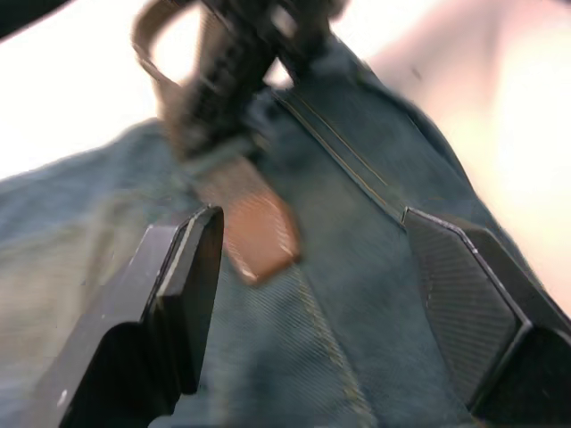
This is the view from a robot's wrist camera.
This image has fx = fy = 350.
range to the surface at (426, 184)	15.3 cm.
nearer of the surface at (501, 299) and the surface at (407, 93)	The surface at (501, 299).
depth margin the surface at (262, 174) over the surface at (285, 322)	4.5 cm.
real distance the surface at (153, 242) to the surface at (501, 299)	6.6 cm.
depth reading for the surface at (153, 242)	7.0 cm.
